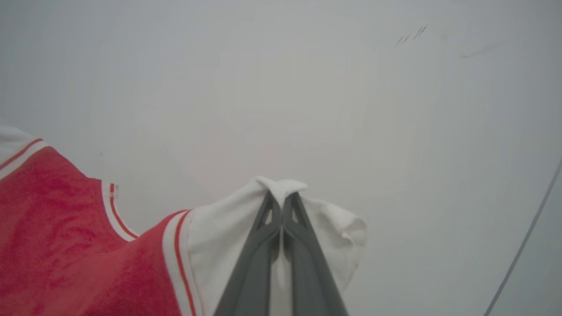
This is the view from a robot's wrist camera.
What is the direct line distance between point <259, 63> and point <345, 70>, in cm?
15.1 centimetres
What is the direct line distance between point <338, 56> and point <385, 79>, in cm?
8.6 centimetres
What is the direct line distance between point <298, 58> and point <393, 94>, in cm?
16.9 centimetres
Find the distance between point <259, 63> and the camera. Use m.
0.406 metres
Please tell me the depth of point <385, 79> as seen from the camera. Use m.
0.370 metres
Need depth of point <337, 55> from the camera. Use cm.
38.1 centimetres
